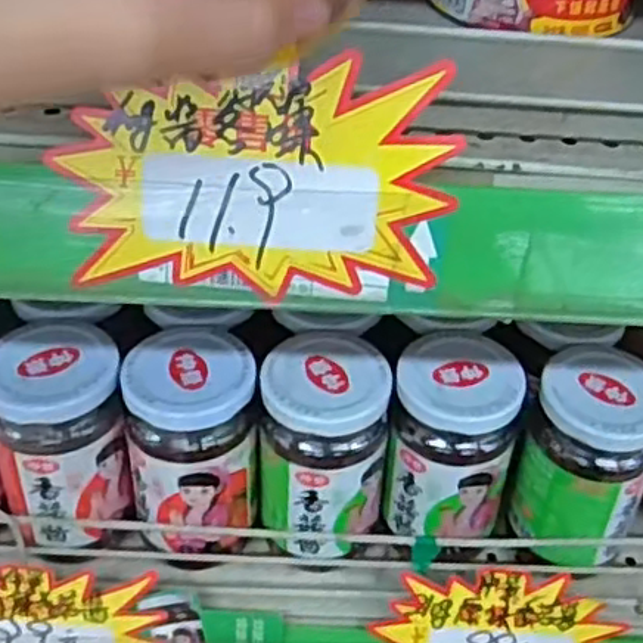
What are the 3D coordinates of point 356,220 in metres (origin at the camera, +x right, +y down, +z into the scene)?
(0.011, -0.031, 0.265)

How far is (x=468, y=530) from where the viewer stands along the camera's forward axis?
0.427m

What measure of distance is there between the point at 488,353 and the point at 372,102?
19.2 centimetres

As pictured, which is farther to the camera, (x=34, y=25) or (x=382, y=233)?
(x=382, y=233)

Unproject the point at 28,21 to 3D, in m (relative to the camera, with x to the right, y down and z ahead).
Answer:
(-0.055, -0.056, 0.162)

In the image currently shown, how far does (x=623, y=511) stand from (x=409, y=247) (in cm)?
22.0

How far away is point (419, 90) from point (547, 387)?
19.5 centimetres

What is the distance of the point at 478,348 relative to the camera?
416 mm

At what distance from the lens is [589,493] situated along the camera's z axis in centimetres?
40.4

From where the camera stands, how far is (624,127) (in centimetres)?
30.7

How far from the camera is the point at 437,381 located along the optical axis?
15.80 inches

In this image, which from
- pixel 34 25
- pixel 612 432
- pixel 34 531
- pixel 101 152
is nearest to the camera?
pixel 34 25

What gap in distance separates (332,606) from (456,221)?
0.240 metres

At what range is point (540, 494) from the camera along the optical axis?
0.420m

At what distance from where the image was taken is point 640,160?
28.9cm

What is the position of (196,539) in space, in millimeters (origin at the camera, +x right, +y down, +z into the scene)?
(-59, 103, 428)

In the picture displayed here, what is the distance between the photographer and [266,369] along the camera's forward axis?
400mm

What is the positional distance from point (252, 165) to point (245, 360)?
15.9 cm

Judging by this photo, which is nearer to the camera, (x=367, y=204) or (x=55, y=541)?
(x=367, y=204)

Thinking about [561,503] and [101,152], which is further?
[561,503]

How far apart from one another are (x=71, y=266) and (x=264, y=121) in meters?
0.075

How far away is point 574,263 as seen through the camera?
0.270m

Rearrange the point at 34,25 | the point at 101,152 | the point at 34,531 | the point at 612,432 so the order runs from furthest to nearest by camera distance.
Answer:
the point at 34,531, the point at 612,432, the point at 101,152, the point at 34,25
